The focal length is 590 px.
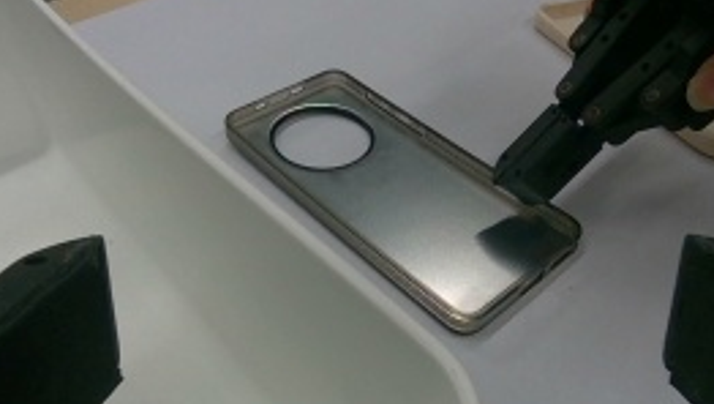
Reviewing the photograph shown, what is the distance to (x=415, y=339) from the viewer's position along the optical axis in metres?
0.11

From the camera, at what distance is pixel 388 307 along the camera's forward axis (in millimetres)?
112

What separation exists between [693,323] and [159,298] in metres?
0.19

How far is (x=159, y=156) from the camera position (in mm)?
169

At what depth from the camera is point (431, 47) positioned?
386mm

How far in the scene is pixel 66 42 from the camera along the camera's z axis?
0.19 m

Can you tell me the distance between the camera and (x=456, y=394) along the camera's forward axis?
0.10 m

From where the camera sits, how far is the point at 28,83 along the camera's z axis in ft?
0.87

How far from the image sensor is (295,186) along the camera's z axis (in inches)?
11.02

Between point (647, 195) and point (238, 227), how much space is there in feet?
0.71

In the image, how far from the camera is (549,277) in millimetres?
243

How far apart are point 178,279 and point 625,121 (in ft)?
0.58

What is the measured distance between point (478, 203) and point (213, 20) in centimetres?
24.1

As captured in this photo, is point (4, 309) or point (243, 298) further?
point (243, 298)

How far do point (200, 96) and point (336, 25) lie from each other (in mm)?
118

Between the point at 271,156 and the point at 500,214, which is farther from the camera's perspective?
the point at 271,156

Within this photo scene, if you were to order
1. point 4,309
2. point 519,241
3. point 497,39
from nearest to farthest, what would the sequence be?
point 4,309
point 519,241
point 497,39

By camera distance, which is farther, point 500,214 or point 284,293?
point 500,214

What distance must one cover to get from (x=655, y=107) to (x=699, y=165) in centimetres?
11.3

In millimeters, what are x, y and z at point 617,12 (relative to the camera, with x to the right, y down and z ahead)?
(103, -75, 237)

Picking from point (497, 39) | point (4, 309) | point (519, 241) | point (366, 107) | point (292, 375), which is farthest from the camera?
point (497, 39)

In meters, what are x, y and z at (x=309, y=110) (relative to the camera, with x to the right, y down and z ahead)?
(-0.027, -0.050, 0.329)

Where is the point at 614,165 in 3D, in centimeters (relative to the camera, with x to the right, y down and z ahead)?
(12.9, -1.8, 30.0)
